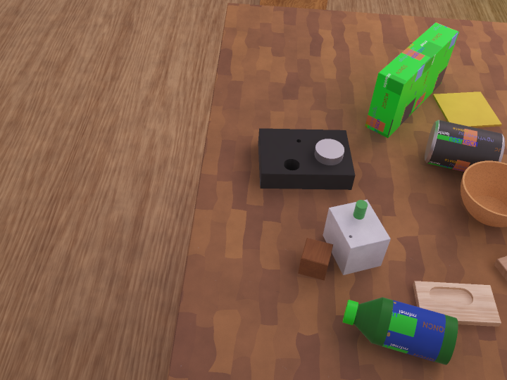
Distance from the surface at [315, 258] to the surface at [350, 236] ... 0.057 m
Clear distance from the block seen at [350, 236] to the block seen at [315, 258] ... 0.008 m
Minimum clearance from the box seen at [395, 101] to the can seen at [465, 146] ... 0.059 m
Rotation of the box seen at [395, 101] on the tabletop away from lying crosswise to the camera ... 52°
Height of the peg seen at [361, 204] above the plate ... 0.023 m
